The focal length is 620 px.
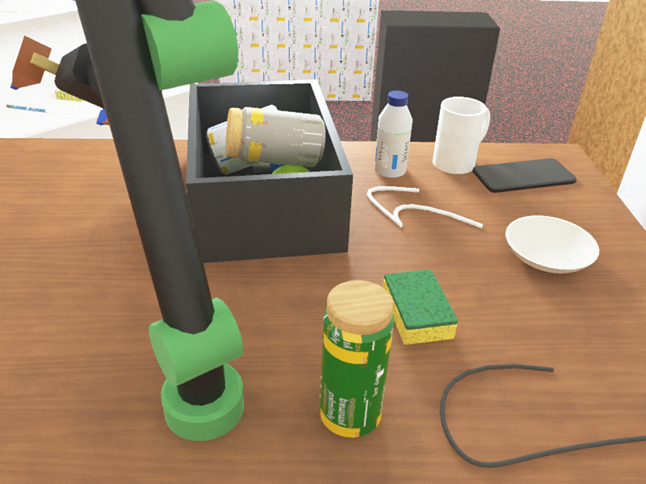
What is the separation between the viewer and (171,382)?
54.2 centimetres

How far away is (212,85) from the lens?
0.958 meters

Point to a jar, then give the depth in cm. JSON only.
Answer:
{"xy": [355, 356], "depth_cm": 51.7}

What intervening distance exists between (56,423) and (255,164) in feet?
1.570

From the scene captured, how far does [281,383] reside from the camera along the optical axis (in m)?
0.640

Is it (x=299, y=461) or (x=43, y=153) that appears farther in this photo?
(x=43, y=153)

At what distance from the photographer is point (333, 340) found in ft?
1.700

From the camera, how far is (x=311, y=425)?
1.965ft

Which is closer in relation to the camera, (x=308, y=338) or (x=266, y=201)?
(x=308, y=338)

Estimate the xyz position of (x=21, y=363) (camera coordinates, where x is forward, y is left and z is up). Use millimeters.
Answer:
(651, 318, -128)

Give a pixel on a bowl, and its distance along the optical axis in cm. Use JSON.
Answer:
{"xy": [551, 244], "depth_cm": 84.5}

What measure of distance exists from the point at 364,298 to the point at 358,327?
31 millimetres

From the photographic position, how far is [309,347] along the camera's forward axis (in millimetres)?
682

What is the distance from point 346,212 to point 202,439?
33.5 centimetres

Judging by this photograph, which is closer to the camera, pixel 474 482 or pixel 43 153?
pixel 474 482

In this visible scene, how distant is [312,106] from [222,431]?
56.2 cm

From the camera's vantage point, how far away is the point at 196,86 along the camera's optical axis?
3.122ft

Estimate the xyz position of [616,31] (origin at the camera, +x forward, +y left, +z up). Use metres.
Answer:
(2.111, -1.005, 0.720)

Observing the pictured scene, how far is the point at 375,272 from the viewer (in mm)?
791
